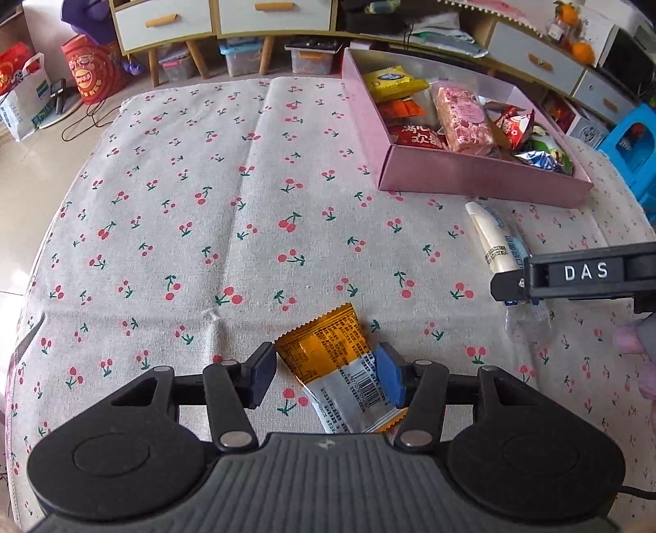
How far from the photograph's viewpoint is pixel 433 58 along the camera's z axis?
2.635 ft

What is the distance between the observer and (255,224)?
8.12 inches

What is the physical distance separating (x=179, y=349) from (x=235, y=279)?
0.056 m

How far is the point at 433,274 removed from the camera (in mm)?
196

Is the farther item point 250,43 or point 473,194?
point 250,43

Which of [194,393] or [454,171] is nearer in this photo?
[194,393]

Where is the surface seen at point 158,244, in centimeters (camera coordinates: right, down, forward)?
(-11.9, -2.4, 19.5)

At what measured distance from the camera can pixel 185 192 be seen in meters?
0.218

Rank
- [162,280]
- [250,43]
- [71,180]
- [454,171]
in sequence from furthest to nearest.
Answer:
1. [250,43]
2. [71,180]
3. [454,171]
4. [162,280]

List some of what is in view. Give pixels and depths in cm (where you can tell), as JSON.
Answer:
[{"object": "blue stool", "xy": [635, 148]}, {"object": "cherry-print cloth", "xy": [204, 204], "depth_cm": 21.3}]

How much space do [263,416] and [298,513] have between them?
120 mm

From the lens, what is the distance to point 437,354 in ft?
0.562

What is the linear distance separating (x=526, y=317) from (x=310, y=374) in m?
0.161

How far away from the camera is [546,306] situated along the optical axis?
0.636ft

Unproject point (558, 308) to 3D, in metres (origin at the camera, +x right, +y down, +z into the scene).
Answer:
(0.190, 0.024, 0.195)

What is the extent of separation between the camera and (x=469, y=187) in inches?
8.95

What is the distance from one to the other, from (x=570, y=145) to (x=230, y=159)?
0.488m

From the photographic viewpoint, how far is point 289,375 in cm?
16.1
